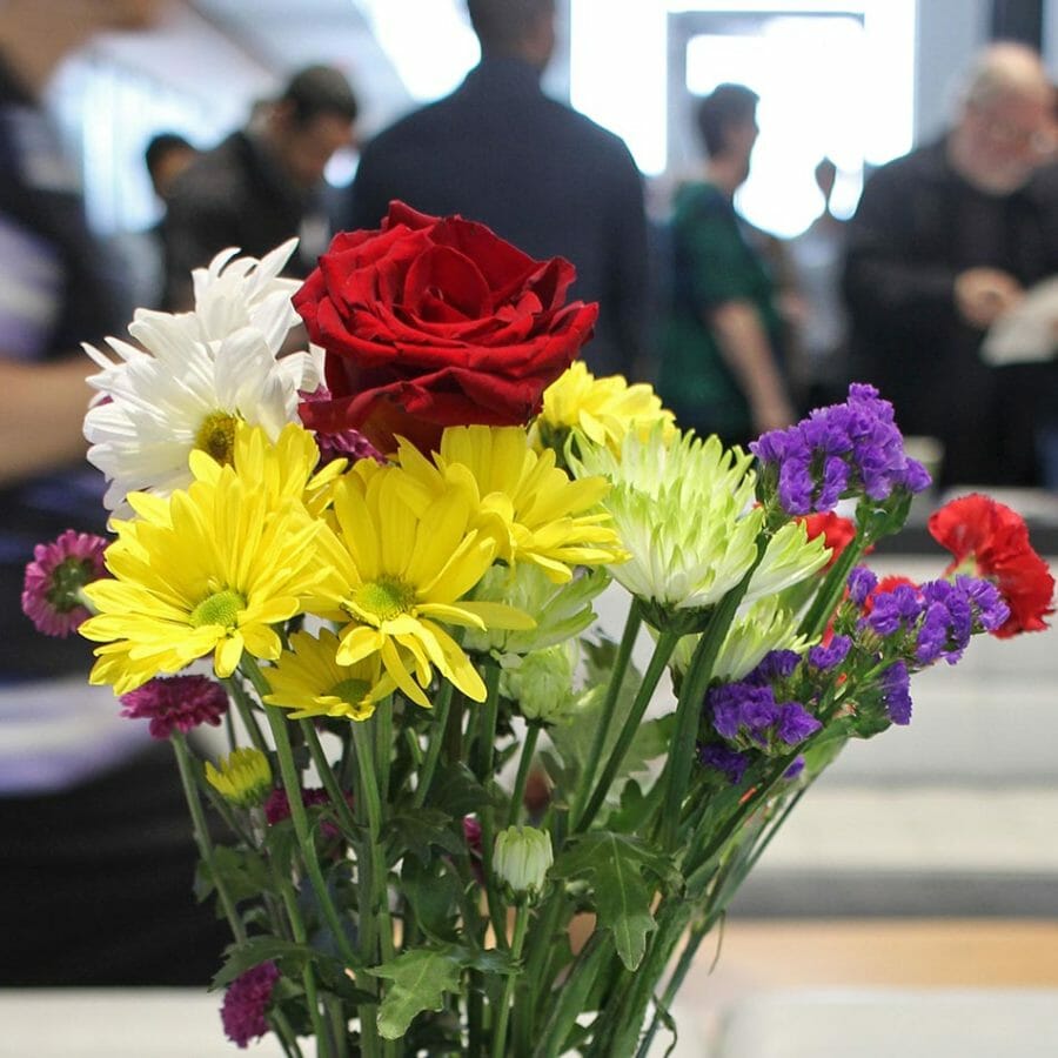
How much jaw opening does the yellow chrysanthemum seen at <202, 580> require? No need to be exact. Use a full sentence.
For the yellow chrysanthemum seen at <202, 580>, the width is 3 in.
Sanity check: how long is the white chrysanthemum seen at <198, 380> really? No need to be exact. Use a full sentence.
The span of the white chrysanthemum seen at <198, 380> along its longest direction is 3 in.
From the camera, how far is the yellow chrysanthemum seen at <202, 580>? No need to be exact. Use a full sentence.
The z-distance from the camera to the yellow chrysanthemum seen at <202, 580> is 25 in.
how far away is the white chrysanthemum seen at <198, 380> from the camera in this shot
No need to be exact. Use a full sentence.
The white chrysanthemum seen at <198, 380> appears at a camera distance of 26 in.
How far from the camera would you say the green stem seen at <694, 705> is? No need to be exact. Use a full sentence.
The green stem seen at <694, 705> sits 27 in from the camera.
